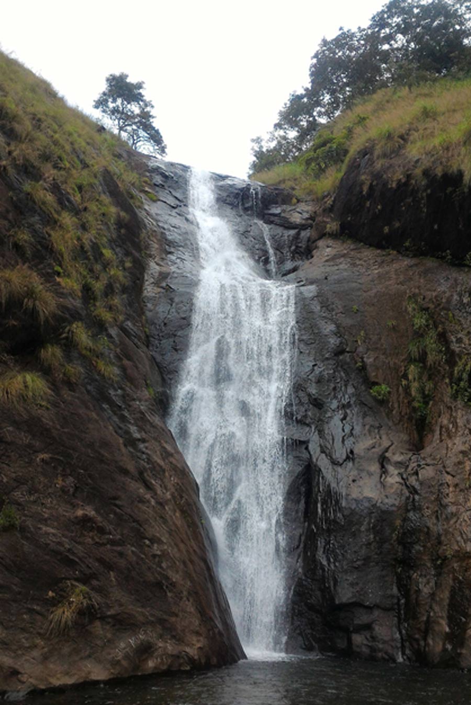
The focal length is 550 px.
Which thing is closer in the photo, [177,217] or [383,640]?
[383,640]

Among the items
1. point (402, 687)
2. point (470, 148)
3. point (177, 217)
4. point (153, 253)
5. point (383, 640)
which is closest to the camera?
point (402, 687)

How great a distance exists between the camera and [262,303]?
17.2 metres

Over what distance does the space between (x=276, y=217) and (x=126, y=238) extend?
360 inches

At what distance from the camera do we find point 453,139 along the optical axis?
1655 cm

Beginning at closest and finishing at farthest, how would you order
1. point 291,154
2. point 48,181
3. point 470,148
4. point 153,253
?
1. point 48,181
2. point 470,148
3. point 153,253
4. point 291,154

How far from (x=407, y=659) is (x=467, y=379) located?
628 cm

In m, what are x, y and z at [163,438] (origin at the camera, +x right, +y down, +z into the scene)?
(-1.43, 1.70, 10.96)

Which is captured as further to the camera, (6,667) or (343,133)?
(343,133)

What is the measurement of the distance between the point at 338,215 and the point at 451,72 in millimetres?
11728

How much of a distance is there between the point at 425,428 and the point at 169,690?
339 inches

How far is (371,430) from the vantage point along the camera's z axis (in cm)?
1333

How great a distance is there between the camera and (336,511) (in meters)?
12.1

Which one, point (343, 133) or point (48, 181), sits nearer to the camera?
point (48, 181)

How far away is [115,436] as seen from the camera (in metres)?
9.75

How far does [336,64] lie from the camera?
33.8 meters

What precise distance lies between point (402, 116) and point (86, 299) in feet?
46.0

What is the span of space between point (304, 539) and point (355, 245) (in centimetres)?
1067

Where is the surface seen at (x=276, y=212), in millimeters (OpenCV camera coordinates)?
(1820, -6227, 24438)

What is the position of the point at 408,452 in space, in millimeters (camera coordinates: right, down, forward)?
(3991, 2306, 12688)

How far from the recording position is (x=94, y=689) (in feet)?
22.6

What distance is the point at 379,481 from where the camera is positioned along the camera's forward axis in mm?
12188

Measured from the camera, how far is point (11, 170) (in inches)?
449
